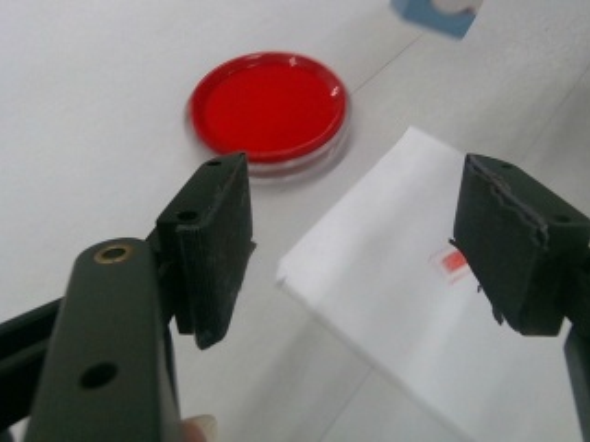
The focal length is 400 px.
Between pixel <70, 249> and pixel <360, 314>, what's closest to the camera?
pixel <360, 314>
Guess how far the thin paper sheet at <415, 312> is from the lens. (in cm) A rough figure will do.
15
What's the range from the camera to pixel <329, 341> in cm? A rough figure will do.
14
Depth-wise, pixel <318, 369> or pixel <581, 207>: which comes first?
pixel <318, 369>
